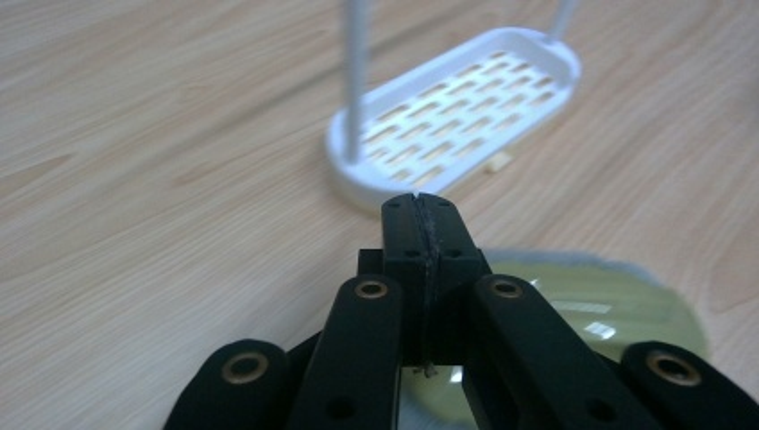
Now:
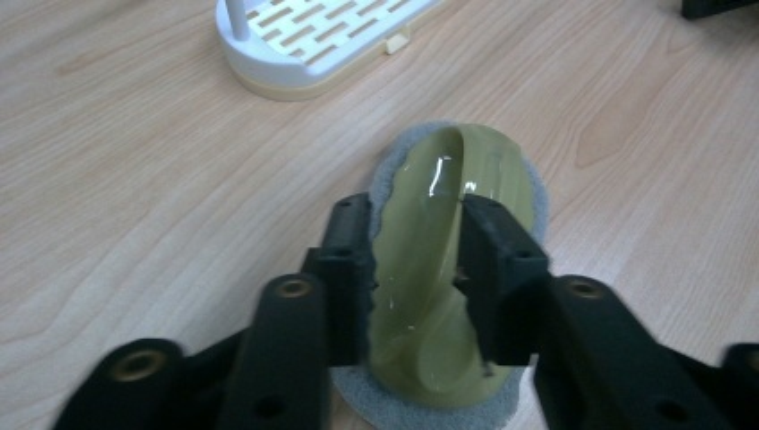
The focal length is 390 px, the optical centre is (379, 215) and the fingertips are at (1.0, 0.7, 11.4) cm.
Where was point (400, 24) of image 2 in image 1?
[505, 144]
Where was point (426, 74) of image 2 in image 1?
[533, 194]
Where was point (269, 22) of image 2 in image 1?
[375, 140]
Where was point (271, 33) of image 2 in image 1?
[377, 151]
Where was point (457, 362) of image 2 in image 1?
out of view
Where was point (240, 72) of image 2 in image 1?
[346, 192]
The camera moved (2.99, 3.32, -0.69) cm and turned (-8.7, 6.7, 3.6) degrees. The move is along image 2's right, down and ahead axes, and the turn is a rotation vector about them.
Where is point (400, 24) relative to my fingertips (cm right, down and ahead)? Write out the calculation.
Match in image 1: (505, 144)
Lens distortion: small
Corrected for the turn = (505, 144) rotated by (8.7, -6.7, -3.6) degrees = (454, 77)
Parallax in x = 454 − 400 = 54 px
Pixels from centre = 454 − 379 = 75 px
Depth = (focal length × move right − pixels from centre × move ahead) / parallax = (390 × 2.99 − 75 × (-0.69)) / 54 = (1166.1 − (-51.75)) / 54 = 1217.85 / 54 = 22.6 cm
Right of the camera = (x − centre x) × depth / focal length = (400 − 379) × 22.6 / 390 = 1.2 cm
Down from the camera = (y − centre y) × depth / focal length = (24 − 215) × 22.6 / 390 = -11.1 cm
From the fingertips = (right, down, depth) − fingertips = (1.2, -11.1, 22.6) − (1.0, 0.7, 11.4) = (0.2, -11.8, 11.2) cm
If I closed now, would that point be between the fingertips? no
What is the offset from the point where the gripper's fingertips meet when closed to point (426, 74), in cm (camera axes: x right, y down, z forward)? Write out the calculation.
Match in image 1: (533, 194)
Lens distortion: small
Corrected for the turn = (533, 194) rotated by (8.7, -6.7, -3.6) degrees = (482, 127)
Parallax in x = 482 − 426 = 56 px
Pixels from centre = 482 − 379 = 103 px
Depth = (focal length × move right − pixels from centre × move ahead) / parallax = (390 × 2.99 − 103 × (-0.69)) / 56 = (1166.1 − (-71.07)) / 56 = 1237.17 / 56 = 22.1 cm
Right of the camera = (x − centre x) × depth / focal length = (426 − 379) × 22.1 / 390 = 2.7 cm
Down from the camera = (y − centre y) × depth / focal length = (74 − 215) × 22.1 / 390 = -8.0 cm
From the fingertips = (right, down, depth) − fingertips = (2.7, -8.0, 22.1) − (1.0, 0.7, 11.4) = (1.7, -8.7, 10.7) cm
If I closed now, would that point be between the fingertips? no
